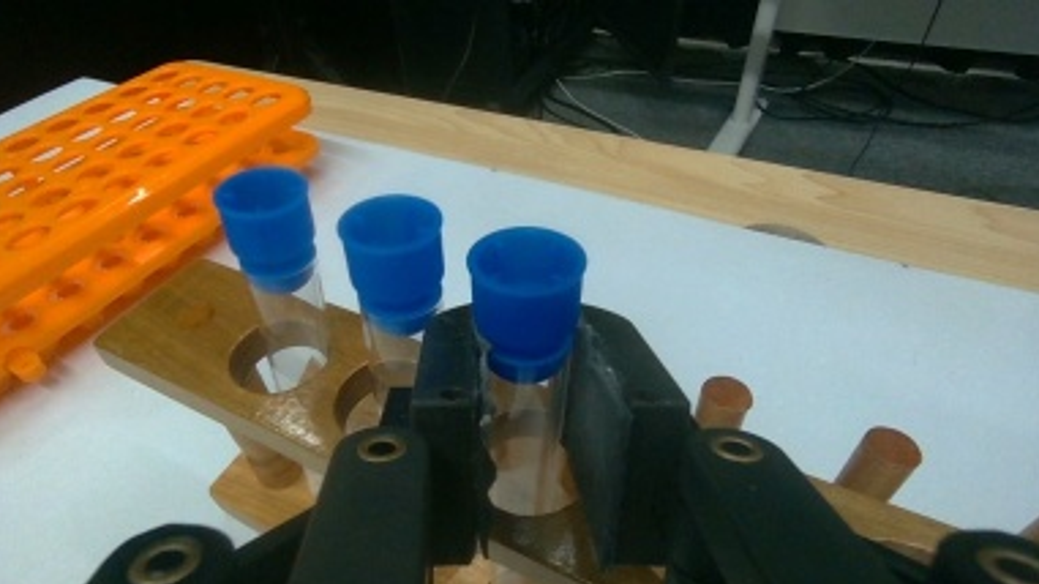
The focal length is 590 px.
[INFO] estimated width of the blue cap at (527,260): 13 millimetres
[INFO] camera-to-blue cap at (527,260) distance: 75 millimetres
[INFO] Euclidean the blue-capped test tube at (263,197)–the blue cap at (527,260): 53 millimetres
